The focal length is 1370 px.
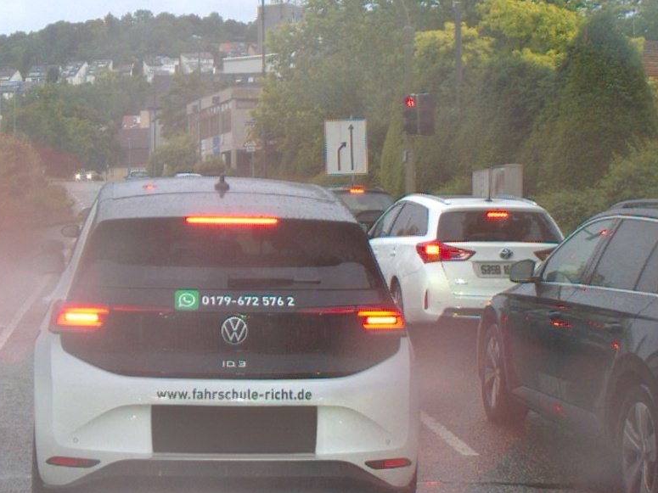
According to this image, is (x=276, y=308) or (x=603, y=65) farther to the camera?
(x=603, y=65)

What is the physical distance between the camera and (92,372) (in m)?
5.71

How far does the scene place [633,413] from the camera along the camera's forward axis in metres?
6.83

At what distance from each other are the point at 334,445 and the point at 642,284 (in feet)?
5.44

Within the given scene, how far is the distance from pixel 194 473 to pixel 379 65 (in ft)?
137

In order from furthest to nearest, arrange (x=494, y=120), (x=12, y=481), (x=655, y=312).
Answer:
(x=494, y=120) → (x=655, y=312) → (x=12, y=481)

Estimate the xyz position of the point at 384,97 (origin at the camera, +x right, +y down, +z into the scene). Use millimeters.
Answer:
(1739, -4569, 44273)

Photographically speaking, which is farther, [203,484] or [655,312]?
[655,312]

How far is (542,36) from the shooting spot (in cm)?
5279

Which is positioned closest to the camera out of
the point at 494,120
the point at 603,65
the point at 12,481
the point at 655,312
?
the point at 12,481

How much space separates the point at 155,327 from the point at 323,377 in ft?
2.41

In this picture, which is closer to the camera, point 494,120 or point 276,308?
point 276,308

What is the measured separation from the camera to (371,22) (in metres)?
54.5

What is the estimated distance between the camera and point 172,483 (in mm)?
5696

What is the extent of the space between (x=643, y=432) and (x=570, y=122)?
805 inches

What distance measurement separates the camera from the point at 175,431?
568cm

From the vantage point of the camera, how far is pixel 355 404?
19.1ft

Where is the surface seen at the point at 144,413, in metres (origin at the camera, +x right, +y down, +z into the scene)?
(-0.77, 0.67, 5.72)

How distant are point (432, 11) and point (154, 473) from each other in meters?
49.5

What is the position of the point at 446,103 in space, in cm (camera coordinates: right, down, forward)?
(278, -331, 3346)

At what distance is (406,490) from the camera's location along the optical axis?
599 cm

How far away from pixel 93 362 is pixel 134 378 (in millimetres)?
186

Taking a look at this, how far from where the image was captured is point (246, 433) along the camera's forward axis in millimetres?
5704
